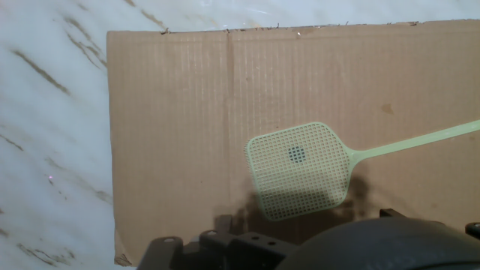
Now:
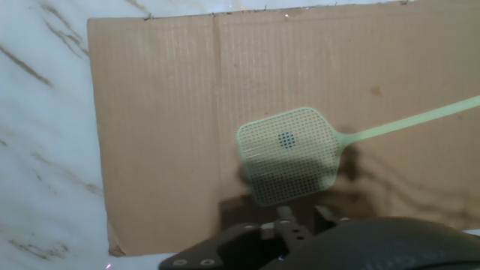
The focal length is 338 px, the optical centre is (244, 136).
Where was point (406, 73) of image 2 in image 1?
[417, 92]
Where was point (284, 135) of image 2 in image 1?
[294, 149]
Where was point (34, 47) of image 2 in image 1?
[55, 56]
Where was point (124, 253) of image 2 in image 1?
[129, 263]
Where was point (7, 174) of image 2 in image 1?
[20, 178]
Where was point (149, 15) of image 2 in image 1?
[166, 29]
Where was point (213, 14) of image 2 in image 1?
[227, 30]
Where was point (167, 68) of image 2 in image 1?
[181, 80]
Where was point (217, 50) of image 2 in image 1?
[231, 64]
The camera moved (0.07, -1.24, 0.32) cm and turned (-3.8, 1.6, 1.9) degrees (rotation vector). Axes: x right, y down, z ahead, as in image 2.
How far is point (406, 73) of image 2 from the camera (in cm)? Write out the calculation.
Match in image 1: (417, 92)
Lens distortion: small
Without the rotation = (417, 92) rotated by (3.8, -1.6, -1.9) degrees = (405, 64)
Shift in y = 64 − 73 = -9 px, too small to triangulate
Estimated depth ≈ 41.6 cm
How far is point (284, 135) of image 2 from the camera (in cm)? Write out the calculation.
Match in image 1: (294, 149)
Lens distortion: small
Without the rotation = (294, 149) rotated by (3.8, -1.6, -1.9) degrees = (284, 125)
Shift in y = 125 − 135 = -10 px
Pixels from centre = 125 − 136 = -11 px
Depth = (focal length × move down − pixels from centre × move ahead) / shift = (338 × (-1.24) − (-11) × 0.32) / (-10) = (-419.12 − (-3.52)) / (-10) = -415.6 / (-10) = 41.6 cm
